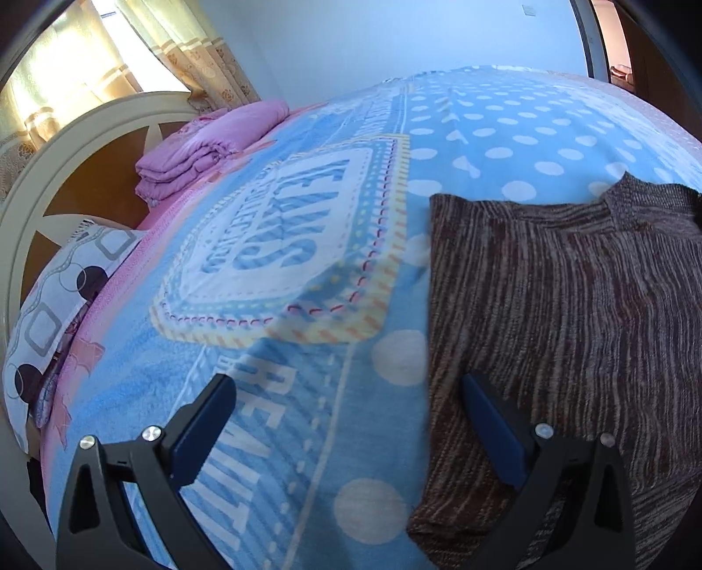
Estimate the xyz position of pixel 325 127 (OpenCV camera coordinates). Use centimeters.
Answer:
(-3.3, -33.6, 45.0)

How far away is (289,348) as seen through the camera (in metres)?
0.143

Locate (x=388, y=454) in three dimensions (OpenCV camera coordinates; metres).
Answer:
(0.018, 0.061, 0.092)

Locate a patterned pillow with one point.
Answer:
[57,316]

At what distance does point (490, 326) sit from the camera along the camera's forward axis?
0.343 feet

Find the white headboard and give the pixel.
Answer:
(66, 176)

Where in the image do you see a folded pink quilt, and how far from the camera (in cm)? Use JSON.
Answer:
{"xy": [211, 145], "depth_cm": 60.9}

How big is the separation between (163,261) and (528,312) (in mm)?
415

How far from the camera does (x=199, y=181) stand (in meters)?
0.570

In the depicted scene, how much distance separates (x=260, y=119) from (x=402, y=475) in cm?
101.4

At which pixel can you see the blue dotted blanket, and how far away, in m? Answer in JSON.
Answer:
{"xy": [505, 132], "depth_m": 0.232}

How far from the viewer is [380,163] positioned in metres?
0.250

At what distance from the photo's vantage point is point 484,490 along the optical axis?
66 mm

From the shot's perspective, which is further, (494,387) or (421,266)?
(421,266)

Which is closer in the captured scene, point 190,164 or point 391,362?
point 391,362

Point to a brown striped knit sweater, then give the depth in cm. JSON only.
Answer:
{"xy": [571, 307], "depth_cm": 9.0}

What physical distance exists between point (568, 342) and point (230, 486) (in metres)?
0.169

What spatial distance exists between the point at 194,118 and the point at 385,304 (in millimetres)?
1350

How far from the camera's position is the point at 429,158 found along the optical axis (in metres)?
0.229

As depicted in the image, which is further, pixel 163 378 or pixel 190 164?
pixel 190 164

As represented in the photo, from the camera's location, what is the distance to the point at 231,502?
0.094 m

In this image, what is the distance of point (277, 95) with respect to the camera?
1576 millimetres
